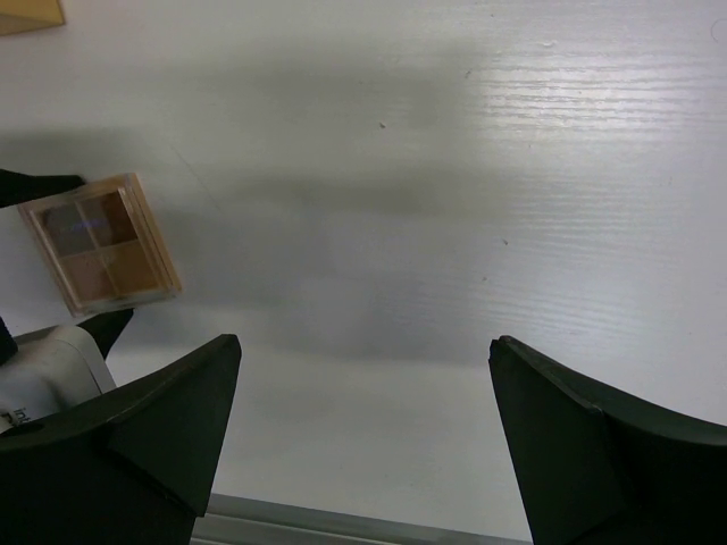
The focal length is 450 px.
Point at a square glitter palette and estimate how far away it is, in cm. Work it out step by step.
Pixel: (97, 233)
Endpoints: (76, 190), (124, 306)
Apparent span = sqrt((124 - 76)^2 + (306 - 190)^2) = 126 px
Real span: about 6.5 cm
Depth = focal length * real span / apparent span = 450 * 6.5 / 126 = 23.2 cm
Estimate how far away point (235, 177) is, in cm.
21.5
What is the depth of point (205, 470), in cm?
11.7
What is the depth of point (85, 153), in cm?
22.3
